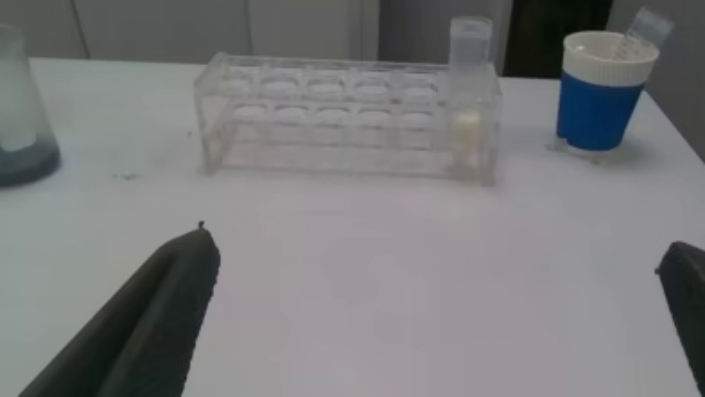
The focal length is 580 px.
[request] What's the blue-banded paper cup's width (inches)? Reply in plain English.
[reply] 2.5 in or so.
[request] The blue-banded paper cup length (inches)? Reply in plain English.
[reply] Roughly 4.0 in at its longest.
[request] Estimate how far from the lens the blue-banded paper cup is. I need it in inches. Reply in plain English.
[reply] Roughly 18.5 in from the viewpoint.
